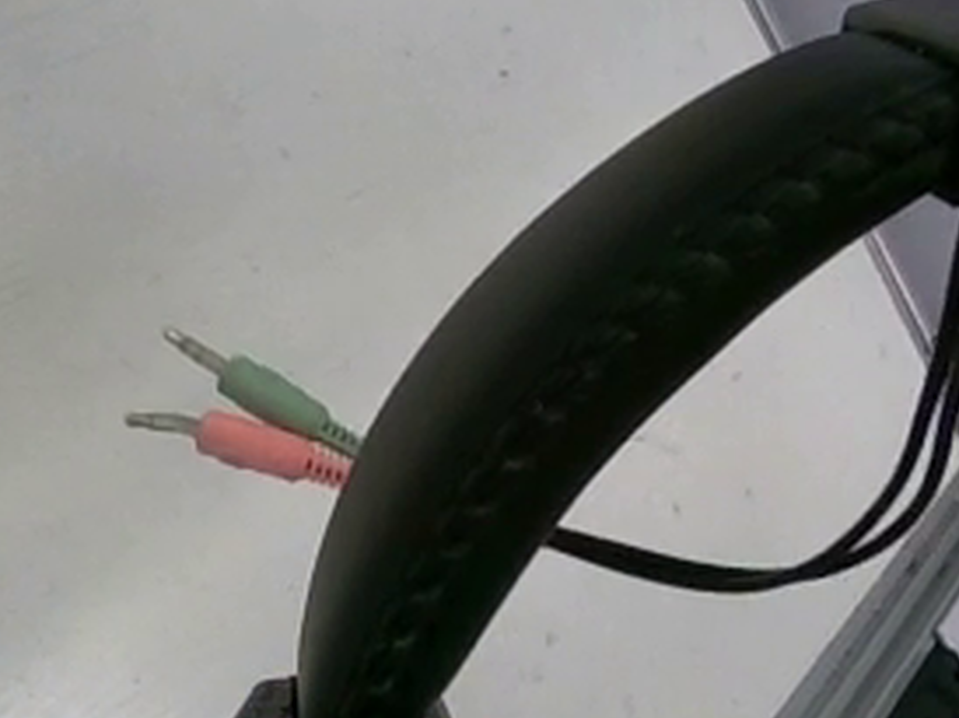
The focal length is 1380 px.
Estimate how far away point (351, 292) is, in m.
0.500
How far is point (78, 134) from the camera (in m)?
0.440
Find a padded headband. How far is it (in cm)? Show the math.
Position in the image: (764, 176)
Endpoints: (299, 667), (883, 43)
Apparent size = sqrt((883 - 299)**2 + (667 - 43)**2) = 855 px
Actual size ~ 6.7 cm
Depth = focal length * actual size / apparent size = 1380 * 6.7 / 855 = 10.8 cm
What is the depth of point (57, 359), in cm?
42.3
